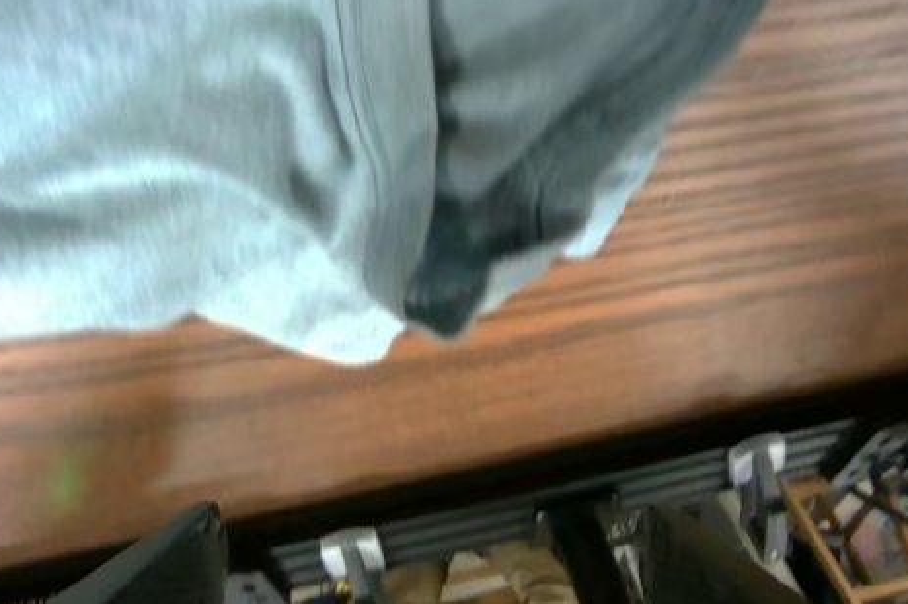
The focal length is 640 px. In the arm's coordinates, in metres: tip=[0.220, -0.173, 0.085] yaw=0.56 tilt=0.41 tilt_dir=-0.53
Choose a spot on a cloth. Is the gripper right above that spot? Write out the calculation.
Cloth: at (297, 149)
Where the gripper would land: (362, 170)
Offset right in the picture ≈ -0.015 m
Offset up in the picture ≈ 0.007 m
Picture right, in the arm's axes = (cos(yaw), sin(yaw)) = (cos(0.56), sin(0.56)) = (0.847, 0.531)
Picture up, in the arm's axes = (-sin(yaw), cos(yaw)) = (-0.531, 0.847)
Move = offset right × picture right + offset up × picture up = -0.015 × (0.847, 0.531) + 0.007 × (-0.531, 0.847) = (-0.016, -0.002) m
Goal = tip + move = (0.220, -0.173) + (-0.016, -0.002) = (0.204, -0.175) m
Distance to move = √((-0.016)² + (-0.002)²) = 0.016 m
Lined up (within 0.02 m)? 0.016 < 0.02, so yes
